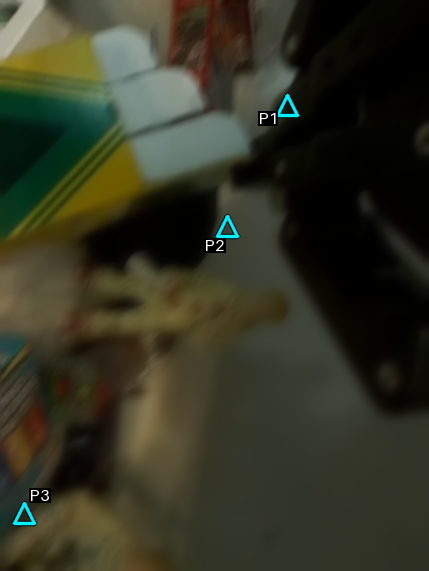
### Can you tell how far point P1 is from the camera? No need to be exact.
5 in.

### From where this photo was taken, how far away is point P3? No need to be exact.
12 in.

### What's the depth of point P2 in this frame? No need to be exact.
26 in.

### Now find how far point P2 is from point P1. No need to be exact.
22 in.

